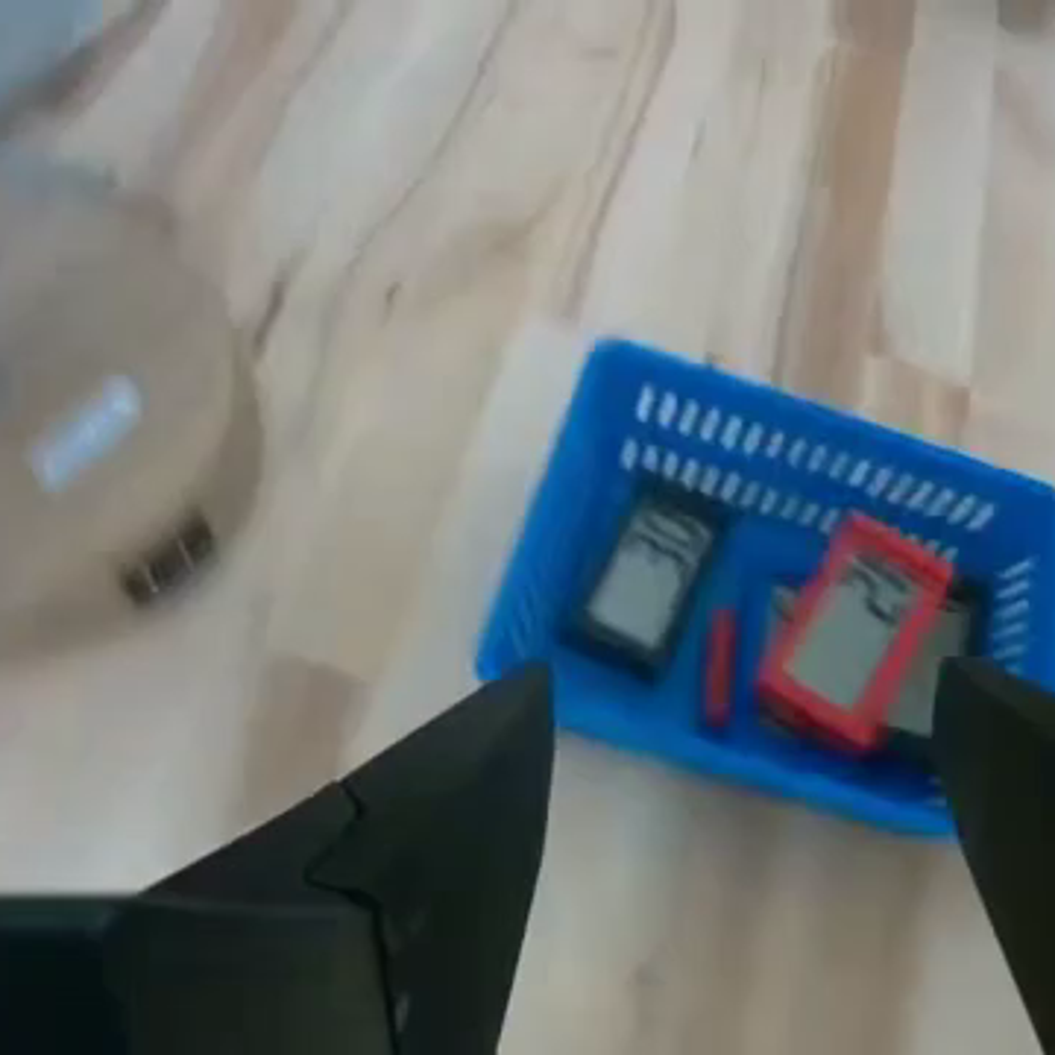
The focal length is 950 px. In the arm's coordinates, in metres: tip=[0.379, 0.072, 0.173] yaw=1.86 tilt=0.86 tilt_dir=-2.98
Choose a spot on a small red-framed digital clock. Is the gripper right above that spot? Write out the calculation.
Small red-framed digital clock: at (830, 675)
Spot straight below the gripper: (619, 914)
Error right in the picture ~ 0.053 m
Error up in the picture ~ 0.058 m
Picture right, in the arm's axes = (cos(yaw), sin(yaw)) = (cos(1.86), sin(1.86)) = (-0.285, 0.958)
Picture up, in the arm's axes = (-sin(yaw), cos(yaw)) = (-0.958, -0.285)
Move = error right * picture right + error up * picture up = 0.053 * (-0.285, 0.958) + 0.058 * (-0.958, -0.285) = (-0.071, 0.034) m
Target = tip + move = (0.379, 0.072) + (-0.071, 0.034) = (0.308, 0.106) m
Length of the move = sqrt((-0.071)**2 + 0.034**2) = 0.079 m
Lined up (within 0.02 m)? 0.079 >= 0.02, so no
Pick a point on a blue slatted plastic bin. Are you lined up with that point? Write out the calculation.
Blue slatted plastic bin: at (798, 464)
Spot straight below the gripper: (619, 914)
Error right in the picture ~ 0.050 m
Error up in the picture ~ 0.130 m
Picture right, in the arm's axes = (cos(yaw), sin(yaw)) = (cos(1.86), sin(1.86)) = (-0.285, 0.958)
Picture up, in the arm's axes = (-sin(yaw), cos(yaw)) = (-0.958, -0.285)
Move = error right * picture right + error up * picture up = 0.050 * (-0.285, 0.958) + 0.130 * (-0.958, -0.285) = (-0.139, 0.011) m
Target = tip + move = (0.379, 0.072) + (-0.139, 0.011) = (0.240, 0.083) m
Length of the move = sqrt((-0.139)**2 + 0.011**2) = 0.139 m
Lined up (within 0.02 m)? 0.139 >= 0.02, so no
